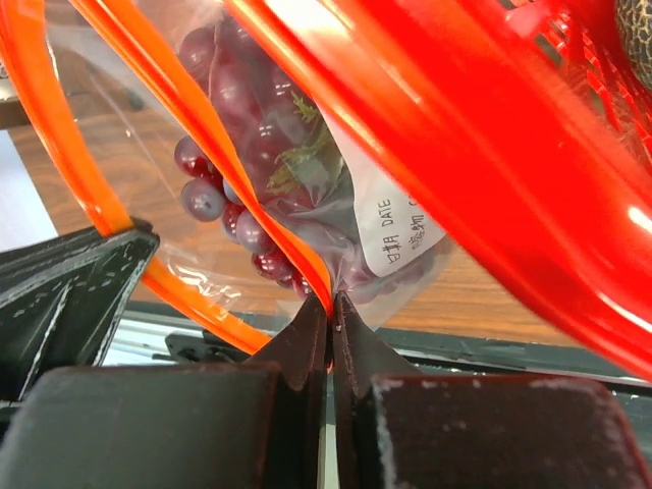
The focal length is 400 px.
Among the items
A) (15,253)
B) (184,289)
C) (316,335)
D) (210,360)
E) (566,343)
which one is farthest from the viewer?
(210,360)

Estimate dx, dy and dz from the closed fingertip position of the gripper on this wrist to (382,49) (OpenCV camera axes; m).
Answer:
(0.008, -0.045, -0.095)

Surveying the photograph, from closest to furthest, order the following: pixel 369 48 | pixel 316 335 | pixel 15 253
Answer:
pixel 369 48, pixel 316 335, pixel 15 253

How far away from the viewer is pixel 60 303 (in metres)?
0.156

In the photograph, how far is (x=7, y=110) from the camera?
0.298 m

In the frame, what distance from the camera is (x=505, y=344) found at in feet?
1.118

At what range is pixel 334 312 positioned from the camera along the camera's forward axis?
0.399 ft

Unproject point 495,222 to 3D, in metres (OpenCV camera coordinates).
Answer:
(0.025, -0.004, 0.063)

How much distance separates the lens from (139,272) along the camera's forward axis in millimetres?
172

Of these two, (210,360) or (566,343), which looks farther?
(210,360)

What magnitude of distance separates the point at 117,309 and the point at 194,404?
163mm

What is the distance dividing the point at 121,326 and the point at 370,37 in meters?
0.644

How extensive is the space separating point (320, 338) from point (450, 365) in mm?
310

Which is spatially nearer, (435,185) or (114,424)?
(114,424)

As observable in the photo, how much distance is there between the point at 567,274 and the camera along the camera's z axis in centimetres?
6.4

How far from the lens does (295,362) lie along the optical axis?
0.081 m

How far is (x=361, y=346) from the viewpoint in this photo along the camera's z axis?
91 millimetres

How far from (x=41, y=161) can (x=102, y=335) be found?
0.457m

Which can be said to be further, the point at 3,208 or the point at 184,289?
the point at 3,208

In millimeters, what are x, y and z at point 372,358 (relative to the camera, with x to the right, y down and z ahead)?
(8, 22, 84)

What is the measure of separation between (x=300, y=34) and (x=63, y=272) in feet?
0.466

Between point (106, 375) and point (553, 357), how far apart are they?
364 mm

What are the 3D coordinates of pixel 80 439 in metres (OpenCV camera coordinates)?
(-0.019, 0.014, 0.030)

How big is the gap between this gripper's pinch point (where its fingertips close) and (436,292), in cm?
21.7

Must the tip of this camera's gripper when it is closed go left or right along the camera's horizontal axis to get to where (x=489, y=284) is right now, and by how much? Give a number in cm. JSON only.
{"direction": "right", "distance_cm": 12.6}

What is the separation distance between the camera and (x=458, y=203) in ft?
0.205

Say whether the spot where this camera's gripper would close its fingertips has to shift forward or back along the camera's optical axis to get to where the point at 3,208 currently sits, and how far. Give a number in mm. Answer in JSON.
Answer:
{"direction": "forward", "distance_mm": 381}
